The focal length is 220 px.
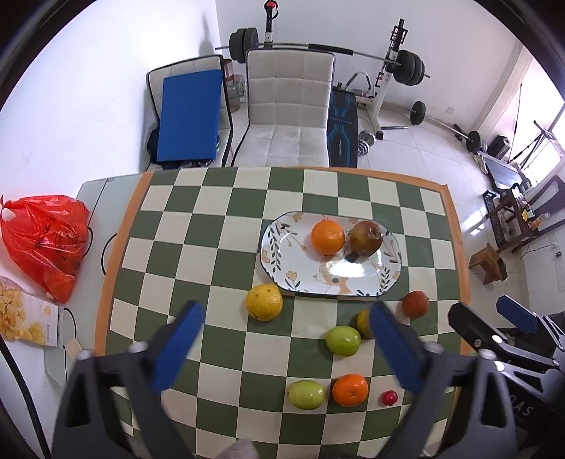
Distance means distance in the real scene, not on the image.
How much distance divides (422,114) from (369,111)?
1.916 ft

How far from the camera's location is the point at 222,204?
46.3 cm

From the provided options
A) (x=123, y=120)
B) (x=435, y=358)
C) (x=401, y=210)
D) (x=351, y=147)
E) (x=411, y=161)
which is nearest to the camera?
(x=435, y=358)

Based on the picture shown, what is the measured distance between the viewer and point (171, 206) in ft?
1.513

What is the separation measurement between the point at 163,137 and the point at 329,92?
31.49 inches

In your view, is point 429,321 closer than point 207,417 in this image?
No

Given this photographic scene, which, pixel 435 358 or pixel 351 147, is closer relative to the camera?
pixel 435 358

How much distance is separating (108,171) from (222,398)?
90.8cm

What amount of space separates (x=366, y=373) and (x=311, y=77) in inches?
42.60

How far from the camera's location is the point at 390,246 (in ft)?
1.342

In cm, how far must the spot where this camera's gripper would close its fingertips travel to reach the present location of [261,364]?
28.0

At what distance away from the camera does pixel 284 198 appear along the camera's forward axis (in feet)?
1.545

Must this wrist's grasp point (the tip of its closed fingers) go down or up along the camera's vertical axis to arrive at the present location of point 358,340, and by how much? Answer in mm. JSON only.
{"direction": "down", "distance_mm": 133}

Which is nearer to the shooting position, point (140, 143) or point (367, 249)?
point (367, 249)

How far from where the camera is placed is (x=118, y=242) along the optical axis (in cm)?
42.0

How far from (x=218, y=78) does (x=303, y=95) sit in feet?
1.329

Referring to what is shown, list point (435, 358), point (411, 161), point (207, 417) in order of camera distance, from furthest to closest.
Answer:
point (411, 161) → point (207, 417) → point (435, 358)

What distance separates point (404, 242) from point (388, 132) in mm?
1764

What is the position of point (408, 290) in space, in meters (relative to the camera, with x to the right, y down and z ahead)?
(0.259, 0.106, 0.392)

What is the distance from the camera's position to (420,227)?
0.452 metres

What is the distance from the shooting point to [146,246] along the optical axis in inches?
16.51

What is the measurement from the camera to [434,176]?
149.3cm

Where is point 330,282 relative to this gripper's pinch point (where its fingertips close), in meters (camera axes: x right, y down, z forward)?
(0.085, 0.044, 0.258)

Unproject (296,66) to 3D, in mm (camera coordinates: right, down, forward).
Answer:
(56, -775, 737)

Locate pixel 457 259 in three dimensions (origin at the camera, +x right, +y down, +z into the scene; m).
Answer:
(0.438, 0.049, 0.418)

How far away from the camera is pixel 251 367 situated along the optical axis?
335mm

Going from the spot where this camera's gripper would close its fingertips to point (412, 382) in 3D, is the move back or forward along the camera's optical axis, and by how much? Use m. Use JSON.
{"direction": "back", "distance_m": 0.071}
